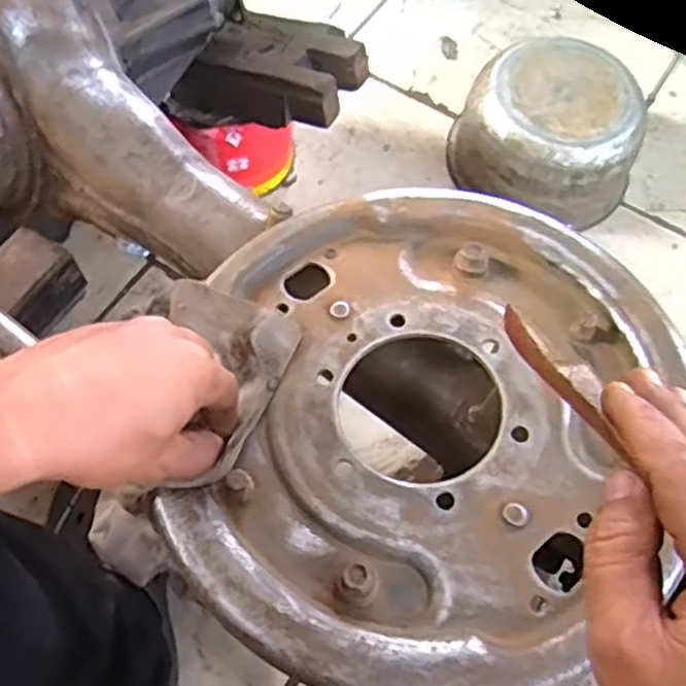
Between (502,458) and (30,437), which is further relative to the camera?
(502,458)

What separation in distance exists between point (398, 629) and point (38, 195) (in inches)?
16.78

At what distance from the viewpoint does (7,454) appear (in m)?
0.28

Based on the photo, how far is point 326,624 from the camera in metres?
0.34

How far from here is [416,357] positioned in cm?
45.4

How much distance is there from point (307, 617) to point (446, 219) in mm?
258

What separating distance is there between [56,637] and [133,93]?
0.38 metres

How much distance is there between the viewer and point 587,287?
431 mm

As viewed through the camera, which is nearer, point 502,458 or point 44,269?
point 502,458

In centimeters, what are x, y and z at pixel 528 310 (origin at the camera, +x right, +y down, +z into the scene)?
(11.4, -2.0, 44.1)

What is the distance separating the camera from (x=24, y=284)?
2.200 feet

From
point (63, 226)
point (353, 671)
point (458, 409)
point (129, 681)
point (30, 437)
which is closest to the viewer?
point (30, 437)

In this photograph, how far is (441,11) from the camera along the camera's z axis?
104.1 centimetres

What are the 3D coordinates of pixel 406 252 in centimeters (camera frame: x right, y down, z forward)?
(4.1, -5.8, 46.6)

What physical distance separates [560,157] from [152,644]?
63.5cm

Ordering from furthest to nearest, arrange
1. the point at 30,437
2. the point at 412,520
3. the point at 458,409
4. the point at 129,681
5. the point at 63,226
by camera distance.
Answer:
the point at 63,226
the point at 129,681
the point at 458,409
the point at 412,520
the point at 30,437

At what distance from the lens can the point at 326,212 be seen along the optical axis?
0.47m

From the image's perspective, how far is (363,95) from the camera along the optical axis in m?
0.96

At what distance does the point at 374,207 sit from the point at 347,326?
0.08m

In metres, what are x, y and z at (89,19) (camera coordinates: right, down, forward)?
(-0.185, -0.236, 0.525)

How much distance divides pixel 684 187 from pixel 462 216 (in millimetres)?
600

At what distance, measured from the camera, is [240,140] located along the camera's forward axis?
0.81m

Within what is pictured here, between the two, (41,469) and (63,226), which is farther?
(63,226)
